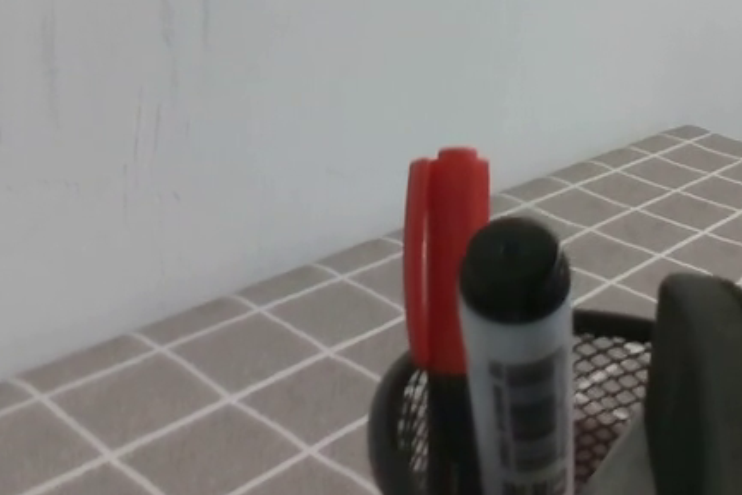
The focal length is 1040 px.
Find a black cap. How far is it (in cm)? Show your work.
Location: (514, 273)
Edges: (461, 270), (568, 270)
Apparent span = 568 - 461 = 107 px
Actual span ≈ 1.4 cm
Distance = focal length · actual span / apparent span = 1040 · 1.4 / 107 = 13.6 cm
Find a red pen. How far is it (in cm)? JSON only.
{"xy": [446, 187], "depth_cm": 18.2}
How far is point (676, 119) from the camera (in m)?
0.711
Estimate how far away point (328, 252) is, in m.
0.479
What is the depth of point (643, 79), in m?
0.662
